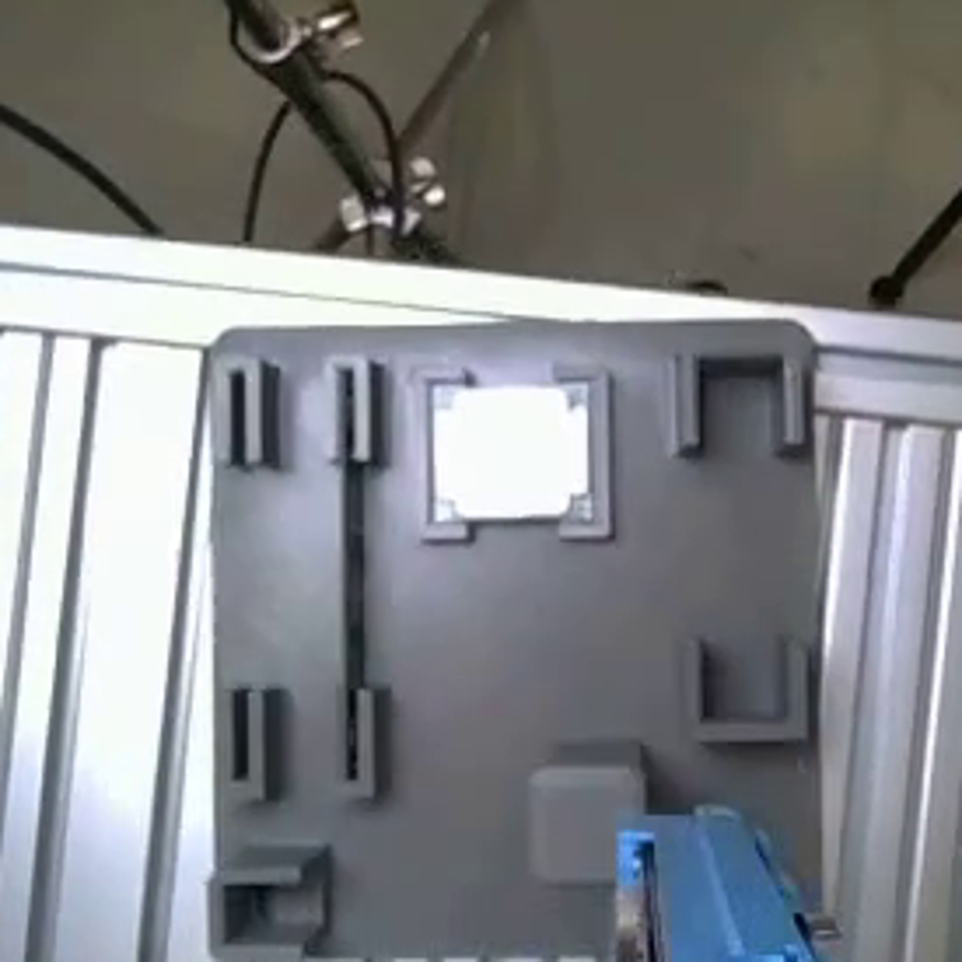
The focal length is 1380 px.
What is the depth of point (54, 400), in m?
0.48
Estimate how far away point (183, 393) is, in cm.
47.9
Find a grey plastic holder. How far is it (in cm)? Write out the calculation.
Location: (519, 547)
Edge pixels: (507, 326), (515, 952)
Size in pixels = √((515 - 507)² + (952 - 326)²) = 626 px
True size ≈ 21.4 cm
Depth = focal length × true size / size in pixels = 1380 × 21.4 / 626 = 47.2 cm
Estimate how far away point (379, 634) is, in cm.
47.0
